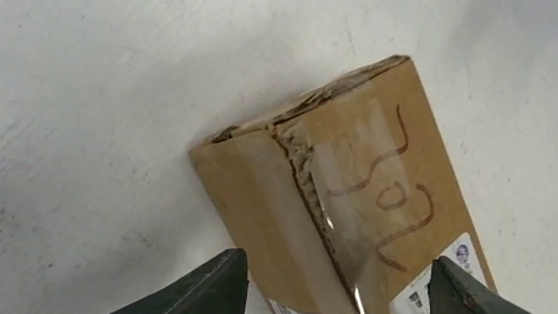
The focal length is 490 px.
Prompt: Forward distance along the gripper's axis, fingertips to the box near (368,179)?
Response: 3.4 centimeters.

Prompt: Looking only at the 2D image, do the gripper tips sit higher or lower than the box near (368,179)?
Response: Lower.

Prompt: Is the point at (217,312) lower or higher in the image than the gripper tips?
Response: Lower.

